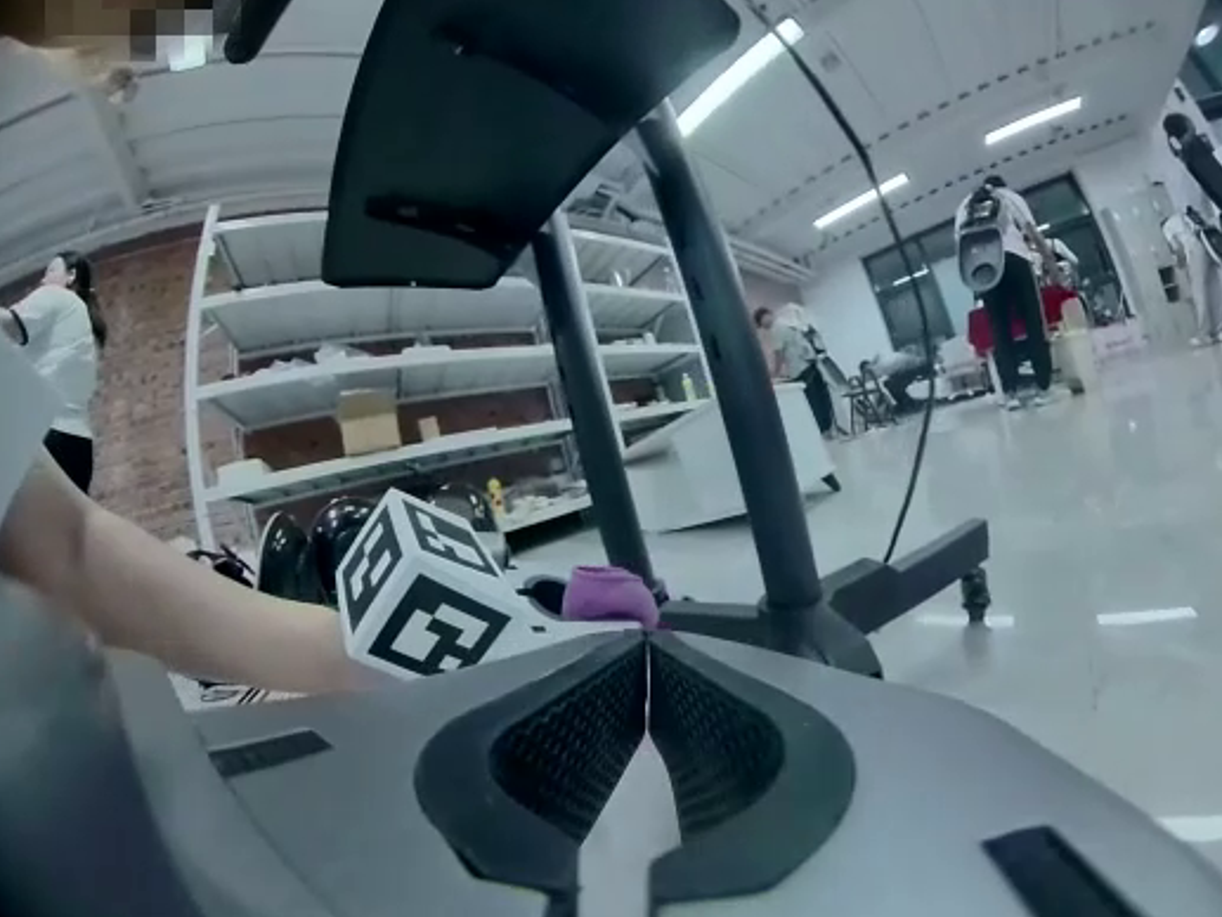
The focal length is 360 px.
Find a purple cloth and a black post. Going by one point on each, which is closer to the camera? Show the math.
Purple cloth: at (601, 592), depth ~ 25.2 cm
Black post: at (575, 343), depth ~ 41.7 cm
Compare the depths: 25.2 < 41.7
Answer: purple cloth
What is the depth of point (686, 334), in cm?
284.7
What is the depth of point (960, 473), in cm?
98.2
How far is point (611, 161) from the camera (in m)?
2.666
